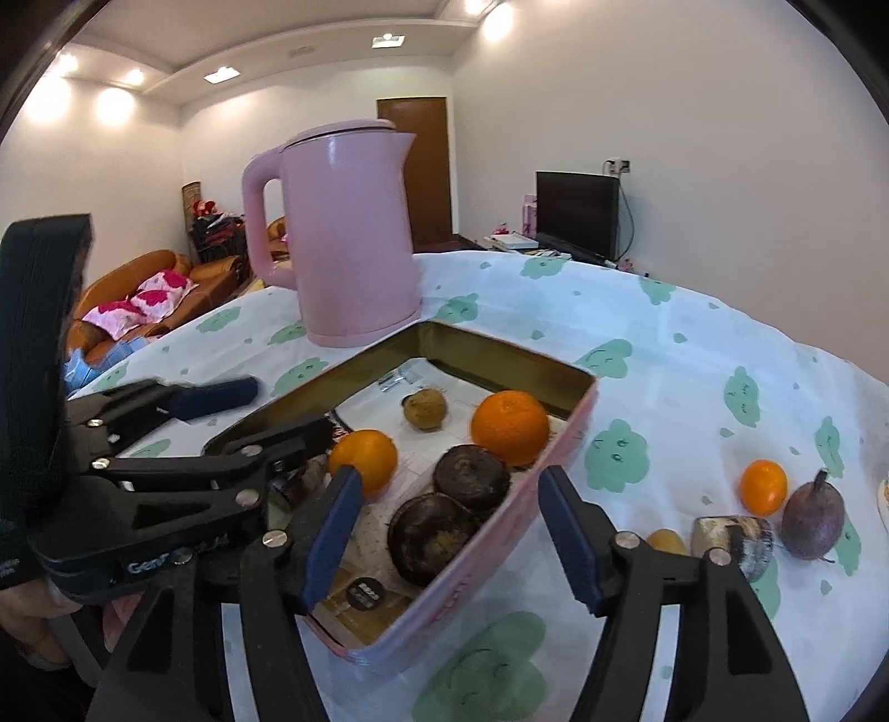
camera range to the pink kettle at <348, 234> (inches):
11
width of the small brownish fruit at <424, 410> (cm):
3
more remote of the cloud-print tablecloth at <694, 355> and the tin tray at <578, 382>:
cloud-print tablecloth
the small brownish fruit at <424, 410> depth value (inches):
9
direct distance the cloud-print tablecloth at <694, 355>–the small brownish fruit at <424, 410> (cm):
26
